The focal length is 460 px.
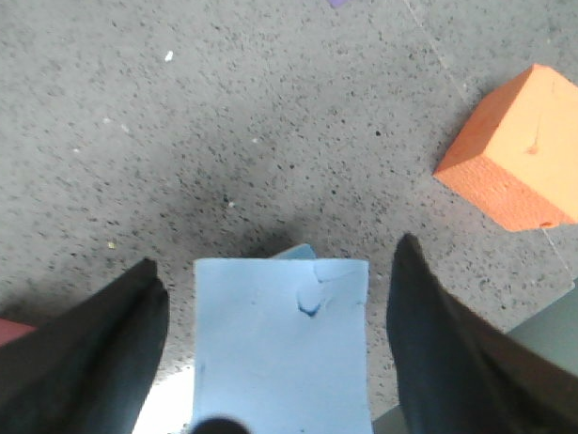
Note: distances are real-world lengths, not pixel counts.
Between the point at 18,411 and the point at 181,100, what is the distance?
0.775 ft

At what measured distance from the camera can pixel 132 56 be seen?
27.6 cm

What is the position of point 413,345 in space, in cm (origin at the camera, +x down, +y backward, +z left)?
(2.7, -10.1, -2.7)

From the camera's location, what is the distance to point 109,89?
272mm

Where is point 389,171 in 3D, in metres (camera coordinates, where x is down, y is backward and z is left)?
(-0.028, -0.285, -0.062)

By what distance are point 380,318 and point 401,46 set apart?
0.17 meters

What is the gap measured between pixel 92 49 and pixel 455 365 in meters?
0.27

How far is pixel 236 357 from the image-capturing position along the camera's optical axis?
150 mm

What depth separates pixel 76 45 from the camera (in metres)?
0.27

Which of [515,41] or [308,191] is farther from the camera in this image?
[515,41]

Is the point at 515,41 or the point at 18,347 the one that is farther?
the point at 515,41

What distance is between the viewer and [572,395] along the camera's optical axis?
67mm

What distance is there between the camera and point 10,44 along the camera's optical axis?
268 mm

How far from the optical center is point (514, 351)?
0.257 ft

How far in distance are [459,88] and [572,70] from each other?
8.2cm

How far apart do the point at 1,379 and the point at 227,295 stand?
0.289 ft

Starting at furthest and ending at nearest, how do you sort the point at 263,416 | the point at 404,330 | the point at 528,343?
1. the point at 528,343
2. the point at 263,416
3. the point at 404,330

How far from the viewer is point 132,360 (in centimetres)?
9.4

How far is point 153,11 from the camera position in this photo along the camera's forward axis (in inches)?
11.02

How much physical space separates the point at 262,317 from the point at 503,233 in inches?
7.79

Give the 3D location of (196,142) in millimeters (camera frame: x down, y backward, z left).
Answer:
(-45, -274, 55)

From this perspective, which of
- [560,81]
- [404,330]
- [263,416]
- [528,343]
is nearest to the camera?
[404,330]

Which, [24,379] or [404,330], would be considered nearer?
[24,379]
